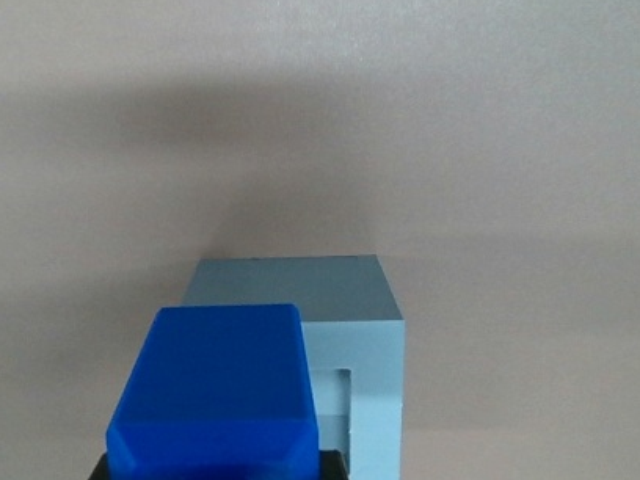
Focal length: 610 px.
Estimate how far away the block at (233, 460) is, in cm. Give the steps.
True span ≈ 4.4 cm
Edges: (111, 465), (318, 458)
Span in the image = √((318 - 111)² + (465 - 458)²) = 207 px
Depth = focal length · true span / span in the image = 610 · 4.4 / 207 = 13.0 cm
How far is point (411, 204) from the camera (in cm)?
29.1
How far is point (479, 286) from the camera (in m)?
0.303
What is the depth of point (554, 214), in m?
0.289
